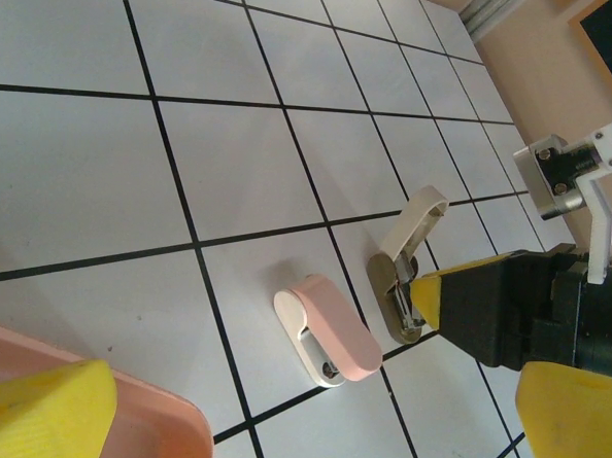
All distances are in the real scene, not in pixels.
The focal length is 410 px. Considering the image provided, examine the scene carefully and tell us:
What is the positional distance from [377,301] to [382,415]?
0.247 ft

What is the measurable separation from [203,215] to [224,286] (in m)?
0.04

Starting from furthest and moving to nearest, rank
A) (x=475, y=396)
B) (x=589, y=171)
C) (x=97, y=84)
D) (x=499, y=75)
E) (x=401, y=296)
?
(x=499, y=75) > (x=475, y=396) > (x=401, y=296) > (x=97, y=84) > (x=589, y=171)

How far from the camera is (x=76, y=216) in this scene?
8.04 inches

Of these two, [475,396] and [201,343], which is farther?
[475,396]

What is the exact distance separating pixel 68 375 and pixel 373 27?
1.513 feet

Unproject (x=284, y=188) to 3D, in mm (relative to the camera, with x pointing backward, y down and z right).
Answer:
(-286, -28, -15)

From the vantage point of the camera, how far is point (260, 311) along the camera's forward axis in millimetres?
239

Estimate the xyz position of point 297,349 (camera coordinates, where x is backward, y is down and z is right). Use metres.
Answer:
(-0.239, 0.071, -0.005)

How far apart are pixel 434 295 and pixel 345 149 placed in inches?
5.91

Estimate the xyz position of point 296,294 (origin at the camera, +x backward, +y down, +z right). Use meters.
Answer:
(-0.226, 0.037, -0.005)

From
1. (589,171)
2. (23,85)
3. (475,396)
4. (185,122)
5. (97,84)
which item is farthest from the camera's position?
(475,396)

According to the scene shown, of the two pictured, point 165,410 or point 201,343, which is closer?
point 165,410

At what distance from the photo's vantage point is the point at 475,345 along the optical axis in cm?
22.3

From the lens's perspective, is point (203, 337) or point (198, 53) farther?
point (198, 53)

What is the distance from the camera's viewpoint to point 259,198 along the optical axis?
27.1 centimetres

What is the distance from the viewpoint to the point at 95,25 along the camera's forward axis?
0.834 ft

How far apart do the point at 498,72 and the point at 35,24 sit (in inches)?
24.32

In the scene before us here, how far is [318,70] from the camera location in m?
0.36

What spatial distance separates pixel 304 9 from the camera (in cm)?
38.8

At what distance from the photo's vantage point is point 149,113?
0.25m

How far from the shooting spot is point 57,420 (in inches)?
2.95

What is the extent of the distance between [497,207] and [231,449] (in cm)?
36.9
